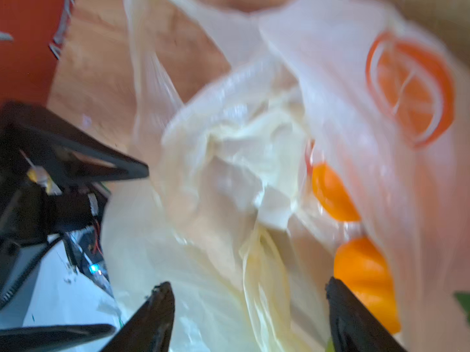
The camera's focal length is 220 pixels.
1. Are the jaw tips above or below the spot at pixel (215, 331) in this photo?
Above.
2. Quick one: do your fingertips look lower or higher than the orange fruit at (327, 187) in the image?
Lower.
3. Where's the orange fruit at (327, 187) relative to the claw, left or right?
Right.
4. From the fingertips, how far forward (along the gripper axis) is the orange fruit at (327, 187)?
91 mm.
